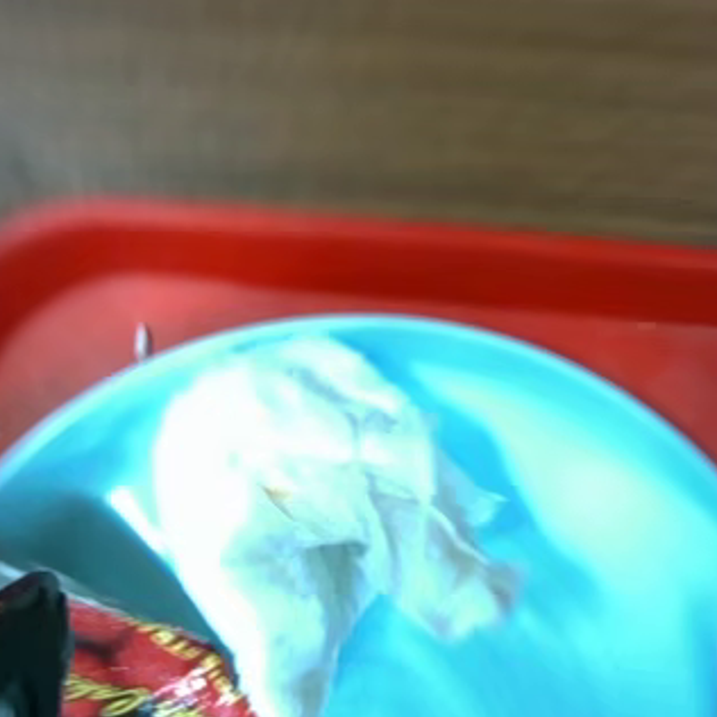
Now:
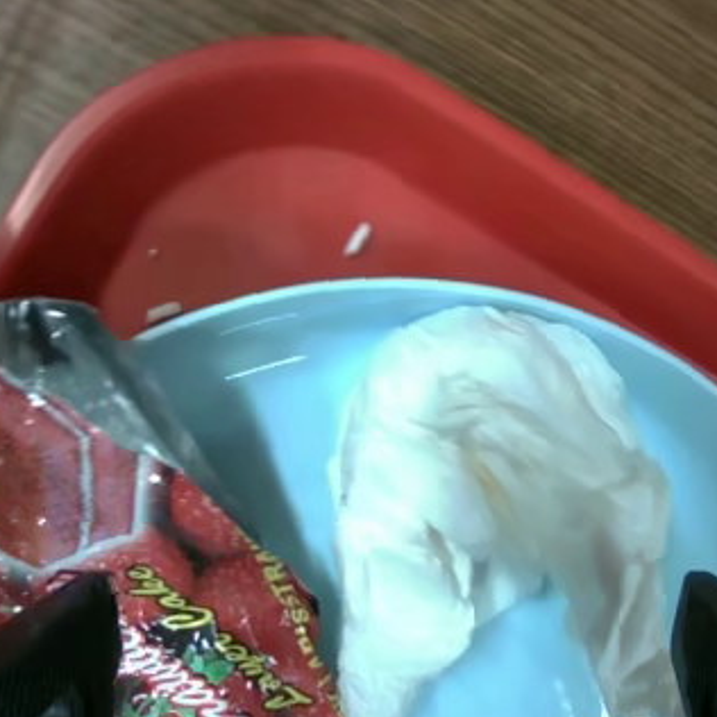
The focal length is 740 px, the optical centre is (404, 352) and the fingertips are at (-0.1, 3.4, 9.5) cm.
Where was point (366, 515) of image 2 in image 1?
[195, 558]
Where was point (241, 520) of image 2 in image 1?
[114, 605]
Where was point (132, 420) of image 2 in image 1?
out of view
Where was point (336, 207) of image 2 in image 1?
[114, 321]
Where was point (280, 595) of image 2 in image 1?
[178, 653]
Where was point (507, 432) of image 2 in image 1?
[265, 447]
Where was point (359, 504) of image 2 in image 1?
[187, 552]
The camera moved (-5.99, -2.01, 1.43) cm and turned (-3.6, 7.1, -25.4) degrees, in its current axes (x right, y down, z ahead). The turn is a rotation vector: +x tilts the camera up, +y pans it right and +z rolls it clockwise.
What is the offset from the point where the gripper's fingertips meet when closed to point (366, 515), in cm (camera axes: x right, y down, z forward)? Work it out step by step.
Same point in image 1: (195, 558)
Lens distortion: small
Without the rotation = (195, 558) rotated by (3.6, -7.1, 25.4) degrees = (36, 386)
Disparity in x = 36 - 366 = -330 px
Pixels from centre = 36 - 404 = -368 px
Depth = (focal length × move right - pixels from centre × move ahead) / disparity = (740 × (-5.99) - (-368) × 1.43) / (-330) = (-4432.6 - (-526.24)) / (-330) = -3906.36 / (-330) = 11.8 cm
Right of the camera = (x - centre x) × depth / focal length = (366 - 404) × 11.8 / 740 = -0.6 cm
Down from the camera = (y - centre y) × depth / focal length = (515 - 352) × 11.8 / 740 = 2.6 cm
From the fingertips = (right, down, depth) - fingertips = (-0.6, 2.6, 11.8) - (-0.1, 3.4, 9.5) = (-0.5, -0.8, 2.3) cm
Would the fingertips close on that exact spot? no
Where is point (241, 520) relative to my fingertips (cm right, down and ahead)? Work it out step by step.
Same point in image 1: (114, 605)
Lens distortion: small
Without the rotation = (114, 605) rotated by (3.6, -7.1, 25.4) degrees = (-67, 395)
Disparity in x = -67 - 241 = -308 px
Pixels from centre = -67 - 404 = -471 px
Depth = (focal length × move right - pixels from centre × move ahead) / disparity = (740 × (-5.99) - (-471) × 1.43) / (-308) = (-4432.6 - (-673.53)) / (-308) = -3759.07 / (-308) = 12.2 cm
Right of the camera = (x - centre x) × depth / focal length = (241 - 404) × 12.2 / 740 = -2.7 cm
Down from the camera = (y - centre y) × depth / focal length = (520 - 352) × 12.2 / 740 = 2.8 cm
From the fingertips = (right, down, depth) - fingertips = (-2.7, 2.8, 12.2) - (-0.1, 3.4, 9.5) = (-2.6, -0.6, 2.7) cm
Would the fingertips close on that exact spot? no
